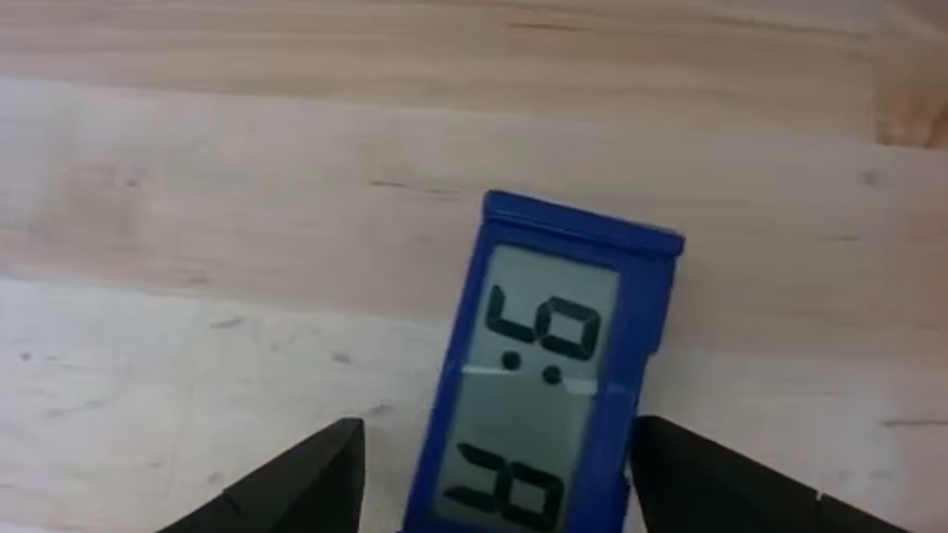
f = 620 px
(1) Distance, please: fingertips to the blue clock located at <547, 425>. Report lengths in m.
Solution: 0.015
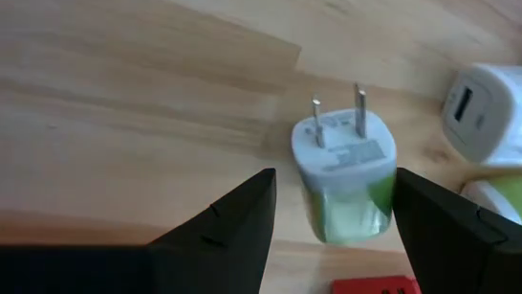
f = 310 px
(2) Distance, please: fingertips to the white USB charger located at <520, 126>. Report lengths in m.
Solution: 0.058
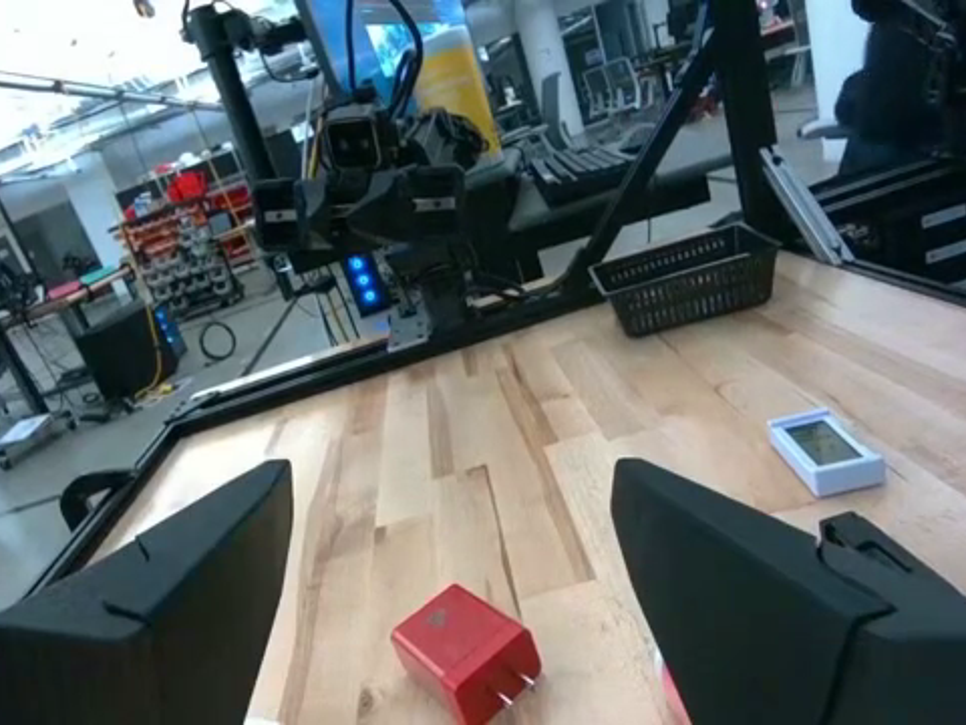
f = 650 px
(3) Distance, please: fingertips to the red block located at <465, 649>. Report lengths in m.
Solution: 0.207
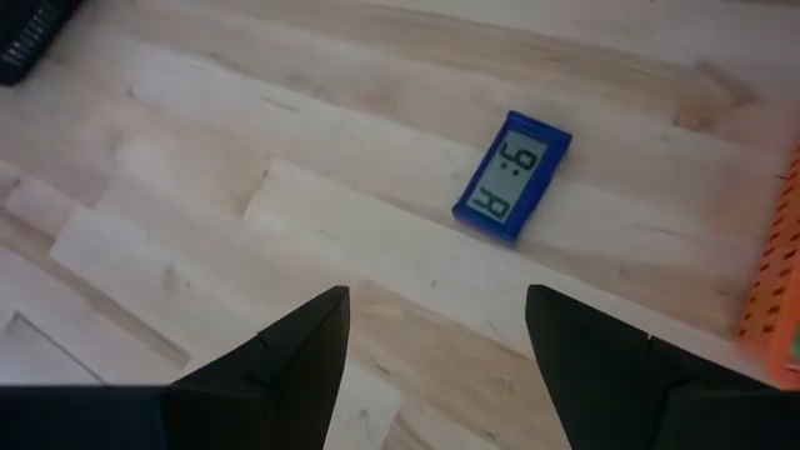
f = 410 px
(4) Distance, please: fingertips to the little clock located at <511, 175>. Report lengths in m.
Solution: 0.110
